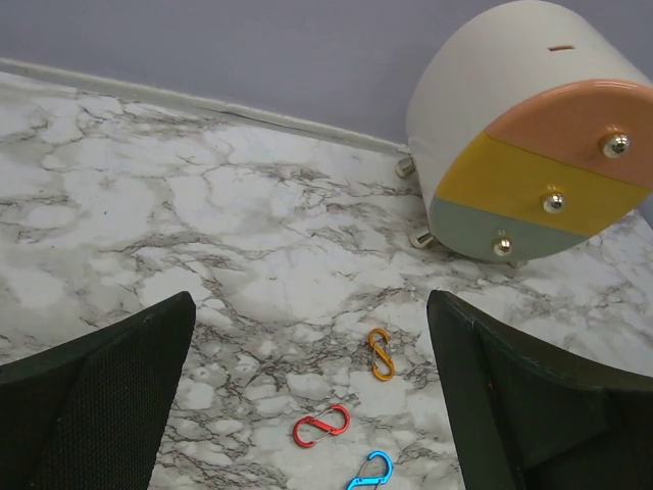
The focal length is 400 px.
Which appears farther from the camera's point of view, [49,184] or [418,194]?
[418,194]

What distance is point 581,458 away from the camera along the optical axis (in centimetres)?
6.4

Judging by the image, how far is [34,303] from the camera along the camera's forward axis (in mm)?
305

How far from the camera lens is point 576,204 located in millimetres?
418

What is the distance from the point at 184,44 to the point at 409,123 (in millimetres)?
283

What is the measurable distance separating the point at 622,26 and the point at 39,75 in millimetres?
708

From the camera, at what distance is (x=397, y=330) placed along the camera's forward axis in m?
0.412

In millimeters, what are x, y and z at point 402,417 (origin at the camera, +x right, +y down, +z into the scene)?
(65, 149, 358)

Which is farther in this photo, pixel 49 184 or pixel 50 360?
pixel 49 184

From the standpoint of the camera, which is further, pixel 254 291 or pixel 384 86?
pixel 384 86

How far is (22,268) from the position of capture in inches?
12.49

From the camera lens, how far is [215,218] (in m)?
0.412

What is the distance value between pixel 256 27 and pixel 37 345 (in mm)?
388

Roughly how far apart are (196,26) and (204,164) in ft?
0.513

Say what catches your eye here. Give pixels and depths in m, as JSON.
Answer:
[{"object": "drawer box", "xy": [531, 157], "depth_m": 0.364}, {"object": "blue clip", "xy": [369, 473], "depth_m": 0.320}]

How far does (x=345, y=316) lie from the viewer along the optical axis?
0.399 metres

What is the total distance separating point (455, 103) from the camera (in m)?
0.400

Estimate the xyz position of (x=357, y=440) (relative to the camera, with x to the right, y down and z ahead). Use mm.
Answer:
(23, 158, 332)
